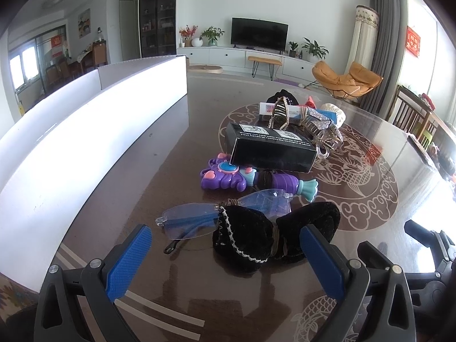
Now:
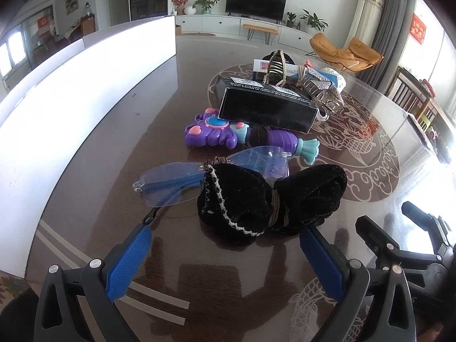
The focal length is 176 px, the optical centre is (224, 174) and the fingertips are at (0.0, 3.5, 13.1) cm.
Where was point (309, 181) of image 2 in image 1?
[304, 217]
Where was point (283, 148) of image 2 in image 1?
[286, 189]
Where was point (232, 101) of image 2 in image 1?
[242, 149]
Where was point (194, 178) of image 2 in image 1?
[210, 216]
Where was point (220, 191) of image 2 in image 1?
[229, 226]
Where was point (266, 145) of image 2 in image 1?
[271, 188]
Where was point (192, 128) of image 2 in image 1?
[207, 173]
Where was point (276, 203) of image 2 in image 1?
[276, 236]
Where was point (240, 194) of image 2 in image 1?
[245, 228]
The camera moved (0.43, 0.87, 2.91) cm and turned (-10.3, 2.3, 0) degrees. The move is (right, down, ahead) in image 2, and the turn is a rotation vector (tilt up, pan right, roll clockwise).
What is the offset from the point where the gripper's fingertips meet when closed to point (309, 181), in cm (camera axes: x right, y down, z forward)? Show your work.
In image 1: (304, 217)
Lens distortion: too large to triangulate
Depth ≈ 11.8 cm
Right of the camera ≈ 6.1 cm
Down from the camera ≈ 0.5 cm
Offset = (right, down, depth) - fingertips = (6.1, 0.5, 11.8) - (0.0, 3.5, 13.1) = (6.1, -3.0, -1.3) cm
Between the fingers? no
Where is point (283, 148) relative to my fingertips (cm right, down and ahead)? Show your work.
In image 1: (286, 189)
Lens distortion: small
With the camera's turn undone = (286, 189) rotated by (10.3, -2.3, 0) degrees = (278, 157)
Shift in y = 157 - 148 = 9 px, too small to triangulate
Depth ≈ 17.6 cm
Right of the camera ≈ 6.2 cm
Down from the camera ≈ -2.8 cm
Offset = (right, down, depth) - fingertips = (6.2, -2.8, 17.6) - (0.0, 3.5, 13.1) = (6.2, -6.3, 4.5) cm
Between the fingers? no
